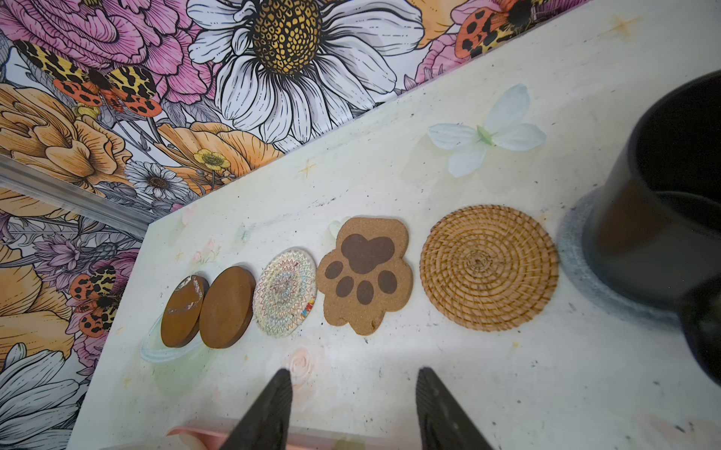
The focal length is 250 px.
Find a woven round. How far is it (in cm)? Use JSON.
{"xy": [489, 257], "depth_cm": 22.0}
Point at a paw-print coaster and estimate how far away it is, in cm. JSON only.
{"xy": [364, 277], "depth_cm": 27.2}
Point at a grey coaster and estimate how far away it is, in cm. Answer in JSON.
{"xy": [589, 283], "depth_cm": 18.0}
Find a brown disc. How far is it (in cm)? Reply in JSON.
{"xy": [226, 314], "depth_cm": 35.5}
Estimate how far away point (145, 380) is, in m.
0.415
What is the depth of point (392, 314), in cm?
24.8
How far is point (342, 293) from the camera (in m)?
0.279
